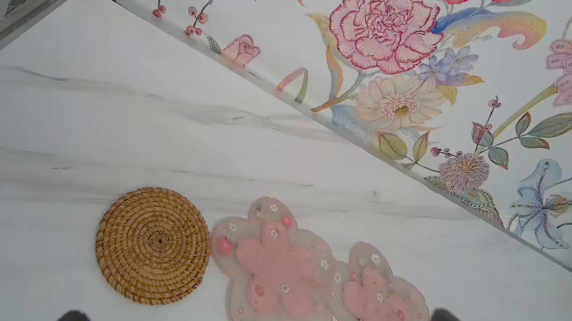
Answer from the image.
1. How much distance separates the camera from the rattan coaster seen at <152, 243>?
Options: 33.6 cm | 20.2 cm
33.6 cm
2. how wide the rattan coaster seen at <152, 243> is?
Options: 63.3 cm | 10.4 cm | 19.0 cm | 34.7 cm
10.4 cm
